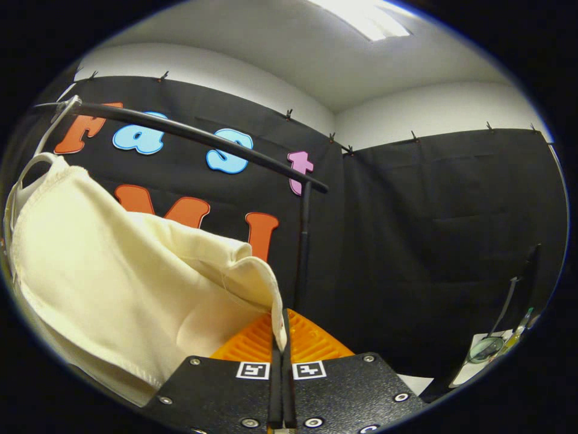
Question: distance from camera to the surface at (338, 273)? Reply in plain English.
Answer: I'd estimate 1156 millimetres.

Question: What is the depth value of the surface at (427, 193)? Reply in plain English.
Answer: Its depth is about 919 millimetres.

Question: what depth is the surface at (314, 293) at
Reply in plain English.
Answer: That's 1013 millimetres.

